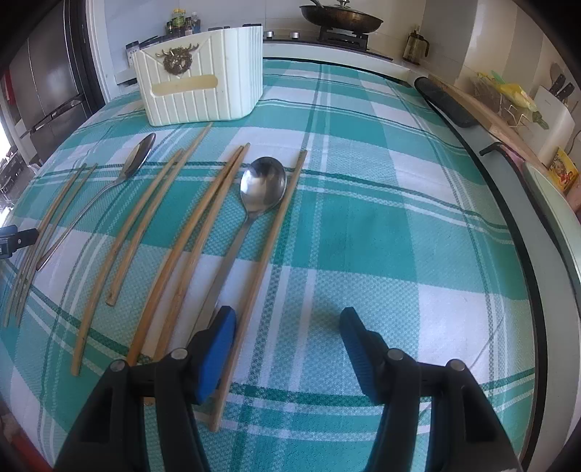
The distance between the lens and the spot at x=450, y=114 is 28 cm.
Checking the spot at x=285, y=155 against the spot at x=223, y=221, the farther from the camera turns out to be the spot at x=285, y=155.
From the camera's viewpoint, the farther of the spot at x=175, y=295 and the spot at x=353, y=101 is the spot at x=353, y=101.
